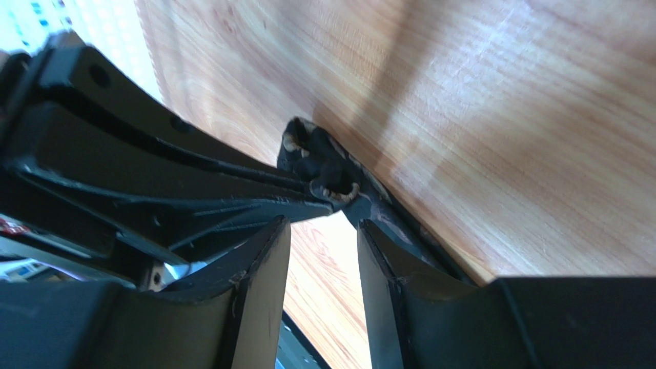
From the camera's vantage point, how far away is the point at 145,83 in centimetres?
36.7

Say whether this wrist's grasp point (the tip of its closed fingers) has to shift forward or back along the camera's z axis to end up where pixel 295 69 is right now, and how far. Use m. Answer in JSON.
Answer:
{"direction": "forward", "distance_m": 0.028}

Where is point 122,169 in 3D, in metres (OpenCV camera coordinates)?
(-0.069, -0.005, 0.112)

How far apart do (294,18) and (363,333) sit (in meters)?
0.224

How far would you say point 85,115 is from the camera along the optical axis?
0.371 feet

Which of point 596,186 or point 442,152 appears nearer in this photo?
point 596,186

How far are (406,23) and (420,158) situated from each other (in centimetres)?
5.5

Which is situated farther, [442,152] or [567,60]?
[442,152]

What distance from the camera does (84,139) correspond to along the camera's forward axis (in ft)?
0.339

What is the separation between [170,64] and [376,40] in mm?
238

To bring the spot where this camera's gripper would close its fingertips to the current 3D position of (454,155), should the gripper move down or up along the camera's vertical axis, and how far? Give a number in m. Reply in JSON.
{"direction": "up", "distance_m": 0.028}

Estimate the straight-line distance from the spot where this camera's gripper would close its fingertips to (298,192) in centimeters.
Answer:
2.0

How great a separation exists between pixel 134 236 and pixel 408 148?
0.396ft

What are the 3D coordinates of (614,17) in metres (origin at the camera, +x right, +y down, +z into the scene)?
(0.072, -0.041, 0.081)

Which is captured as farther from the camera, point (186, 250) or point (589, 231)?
point (186, 250)

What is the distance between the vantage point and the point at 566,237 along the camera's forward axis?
113 mm

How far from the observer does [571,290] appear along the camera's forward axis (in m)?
0.033

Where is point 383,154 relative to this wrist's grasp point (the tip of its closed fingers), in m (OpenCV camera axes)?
(0.029, -0.031, 0.009)

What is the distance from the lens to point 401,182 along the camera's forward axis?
0.518 feet

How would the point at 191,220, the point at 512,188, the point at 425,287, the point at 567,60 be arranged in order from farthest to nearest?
the point at 191,220
the point at 512,188
the point at 567,60
the point at 425,287

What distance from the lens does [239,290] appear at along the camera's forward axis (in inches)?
2.74

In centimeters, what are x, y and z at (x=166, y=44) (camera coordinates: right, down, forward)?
(-13.8, -12.2, 28.7)

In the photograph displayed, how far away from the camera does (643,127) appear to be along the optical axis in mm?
86

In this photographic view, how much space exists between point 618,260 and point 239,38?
0.211m

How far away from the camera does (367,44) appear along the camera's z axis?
5.42 inches

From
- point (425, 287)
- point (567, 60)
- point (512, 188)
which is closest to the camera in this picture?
point (425, 287)

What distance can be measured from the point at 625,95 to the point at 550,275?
6.9 cm
